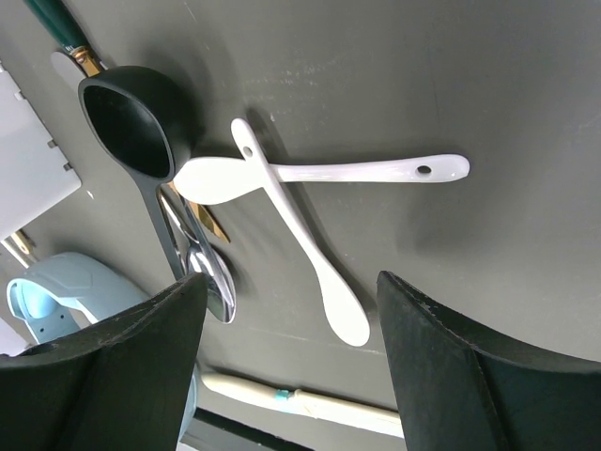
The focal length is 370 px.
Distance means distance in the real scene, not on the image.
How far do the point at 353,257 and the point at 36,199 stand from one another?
0.633 feet

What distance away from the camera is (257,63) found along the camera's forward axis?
13.5 cm

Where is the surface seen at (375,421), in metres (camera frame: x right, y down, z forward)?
(0.051, 0.132, 0.251)

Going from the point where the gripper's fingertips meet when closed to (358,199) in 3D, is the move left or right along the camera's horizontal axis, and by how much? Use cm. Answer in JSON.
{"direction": "right", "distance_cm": 2.8}

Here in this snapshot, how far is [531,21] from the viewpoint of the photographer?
0.094m

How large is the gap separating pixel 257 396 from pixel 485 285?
0.744 ft

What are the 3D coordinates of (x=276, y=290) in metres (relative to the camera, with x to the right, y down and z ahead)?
(-0.014, 0.037, 0.220)

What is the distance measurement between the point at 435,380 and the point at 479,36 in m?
0.092

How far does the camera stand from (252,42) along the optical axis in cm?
13.1

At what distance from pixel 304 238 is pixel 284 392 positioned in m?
0.178

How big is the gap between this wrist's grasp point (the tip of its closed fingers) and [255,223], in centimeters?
5.1

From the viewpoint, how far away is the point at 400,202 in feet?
0.474

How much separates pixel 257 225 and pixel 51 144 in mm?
147

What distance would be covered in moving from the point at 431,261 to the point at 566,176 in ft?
0.193

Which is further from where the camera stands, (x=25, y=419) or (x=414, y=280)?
(x=414, y=280)

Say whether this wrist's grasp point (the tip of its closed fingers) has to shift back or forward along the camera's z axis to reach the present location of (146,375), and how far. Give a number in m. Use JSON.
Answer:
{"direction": "back", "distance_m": 0.061}

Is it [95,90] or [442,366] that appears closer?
[442,366]

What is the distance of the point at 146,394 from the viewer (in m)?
0.088

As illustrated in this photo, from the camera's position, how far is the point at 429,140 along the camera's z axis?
0.408 ft

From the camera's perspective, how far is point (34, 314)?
0.369 meters

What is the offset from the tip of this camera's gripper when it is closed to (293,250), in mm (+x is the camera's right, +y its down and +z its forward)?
(0, -9, 41)

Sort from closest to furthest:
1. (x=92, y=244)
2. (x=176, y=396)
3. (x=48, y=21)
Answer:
(x=176, y=396), (x=48, y=21), (x=92, y=244)

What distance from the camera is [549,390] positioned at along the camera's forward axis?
1.92 inches

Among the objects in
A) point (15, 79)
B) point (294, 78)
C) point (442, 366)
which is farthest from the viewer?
point (15, 79)

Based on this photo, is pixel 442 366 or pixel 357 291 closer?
pixel 442 366

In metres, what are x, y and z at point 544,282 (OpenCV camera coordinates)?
(0.092, 0.020, 0.138)

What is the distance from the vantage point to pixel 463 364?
7.3cm
